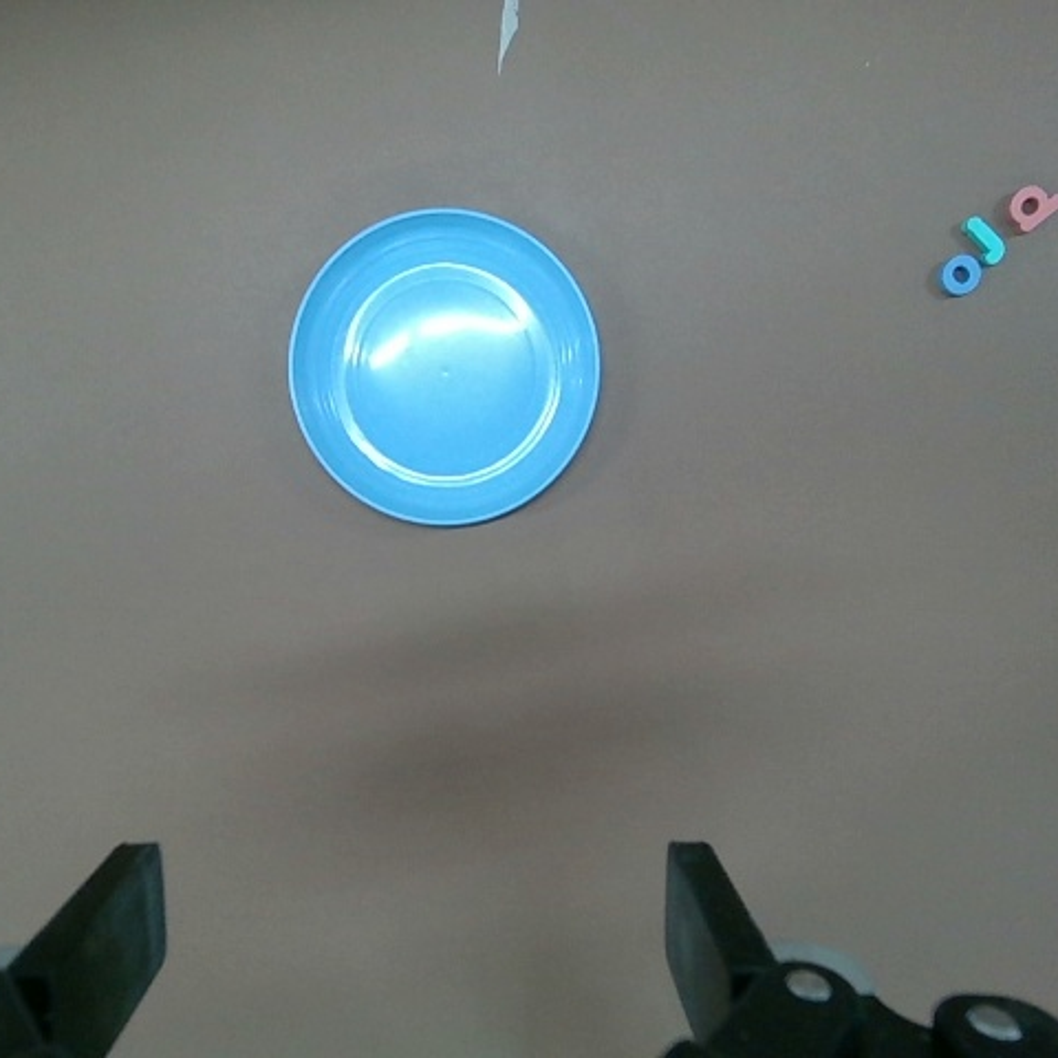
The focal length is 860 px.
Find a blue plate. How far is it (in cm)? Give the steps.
Position in the image: (444, 347)
Edge pixels: (444, 210), (444, 525)
Size in the image = 525 - 210 = 315 px
Physical size ~ 19.8 cm
Distance = focal length * physical size / size in the image = 860 * 19.8 / 315 = 54.1 cm
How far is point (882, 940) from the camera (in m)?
0.605
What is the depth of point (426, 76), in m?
0.540
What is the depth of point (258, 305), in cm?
55.8
